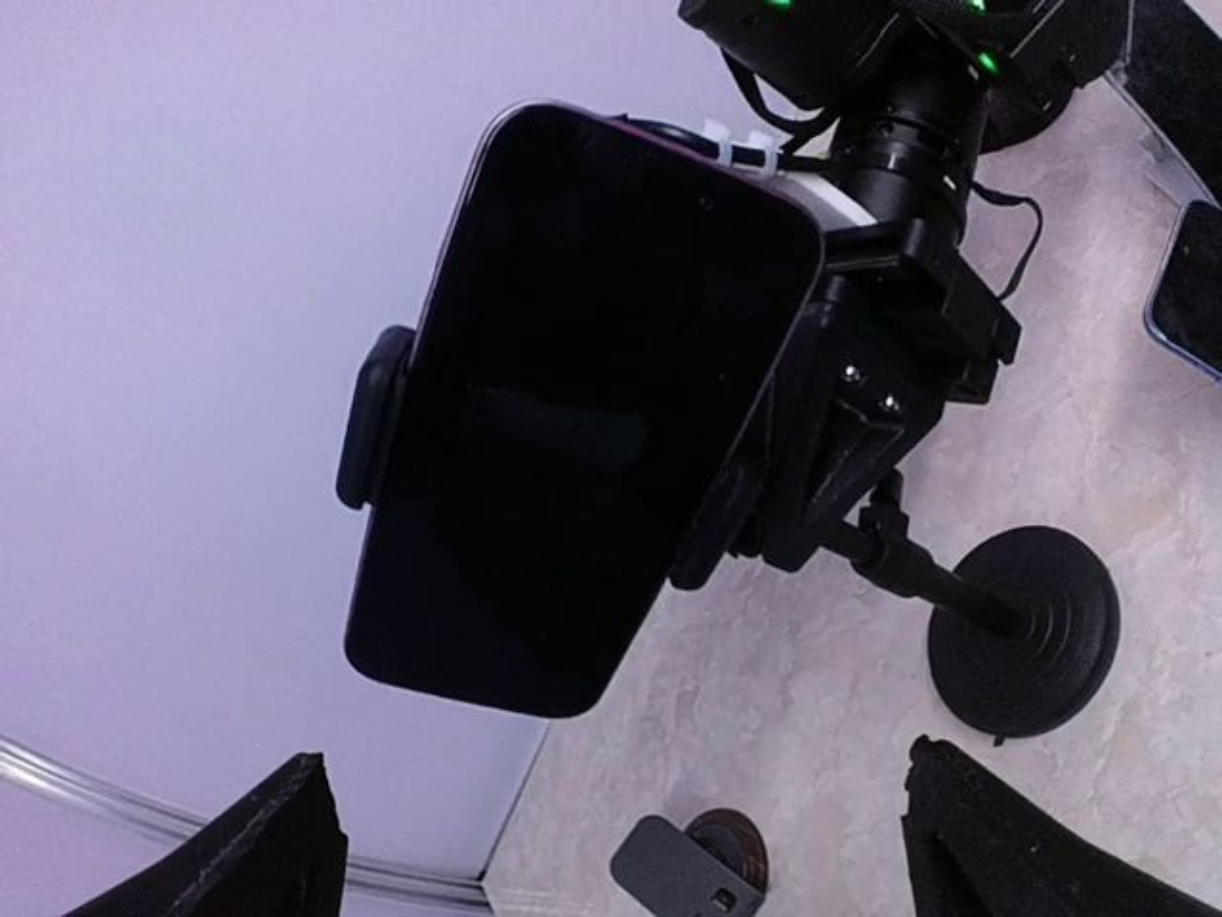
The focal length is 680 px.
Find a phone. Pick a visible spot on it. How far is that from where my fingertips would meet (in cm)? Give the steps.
Where the fingertips would meet: at (621, 793), depth ≈ 9.4 cm
Phone: at (621, 285), depth ≈ 11.8 cm
Forward = object depth - fingertip depth = 11.8 - 9.4 = 2.4 cm
Right of the fingertips ≈ 0.0 cm
Down from the fingertips ≈ -8.2 cm
Straight-line distance = √(forward² + right² + down²) = √(2.4² + 0.0² + (-8.2)²) = 8.5 cm
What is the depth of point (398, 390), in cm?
12.2
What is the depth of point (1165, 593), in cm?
24.1
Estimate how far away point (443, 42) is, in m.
0.598
